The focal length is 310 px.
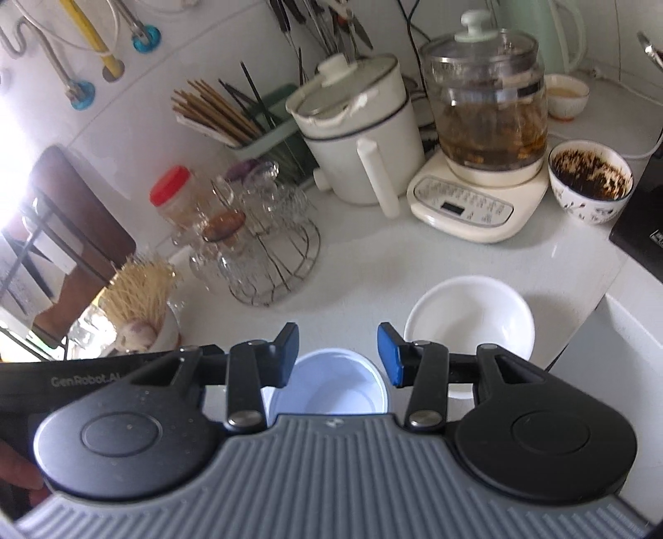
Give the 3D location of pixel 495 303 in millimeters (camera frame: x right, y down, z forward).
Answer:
(156, 50, 267)

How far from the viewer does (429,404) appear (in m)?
0.06

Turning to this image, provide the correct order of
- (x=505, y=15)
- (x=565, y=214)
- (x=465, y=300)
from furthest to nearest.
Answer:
(x=505, y=15) → (x=565, y=214) → (x=465, y=300)

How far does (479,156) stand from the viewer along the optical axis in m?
0.32

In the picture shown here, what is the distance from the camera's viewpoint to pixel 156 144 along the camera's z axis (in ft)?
1.58

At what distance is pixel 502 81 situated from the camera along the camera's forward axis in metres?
0.24

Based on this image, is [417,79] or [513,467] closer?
[513,467]

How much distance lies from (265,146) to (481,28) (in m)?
0.37

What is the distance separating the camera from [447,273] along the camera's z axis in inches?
13.42

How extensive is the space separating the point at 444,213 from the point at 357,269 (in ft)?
0.44

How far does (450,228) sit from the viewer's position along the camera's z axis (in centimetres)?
33.9

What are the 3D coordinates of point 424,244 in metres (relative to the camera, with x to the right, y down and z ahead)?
(0.115, -0.010, 0.381)

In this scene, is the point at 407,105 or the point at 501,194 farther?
the point at 407,105

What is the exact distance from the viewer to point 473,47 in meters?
0.25

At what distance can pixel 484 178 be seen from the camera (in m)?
0.34

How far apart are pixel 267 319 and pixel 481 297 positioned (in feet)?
0.90

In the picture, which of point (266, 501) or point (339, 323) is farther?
point (339, 323)

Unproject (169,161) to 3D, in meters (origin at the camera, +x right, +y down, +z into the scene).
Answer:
(-0.319, -0.176, 0.510)

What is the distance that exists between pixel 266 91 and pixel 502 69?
438 millimetres

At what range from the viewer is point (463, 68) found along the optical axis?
0.822 ft

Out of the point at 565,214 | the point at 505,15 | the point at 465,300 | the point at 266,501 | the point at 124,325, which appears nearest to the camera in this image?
the point at 266,501

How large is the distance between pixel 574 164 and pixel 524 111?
0.14 m

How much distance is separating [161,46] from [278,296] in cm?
48.8
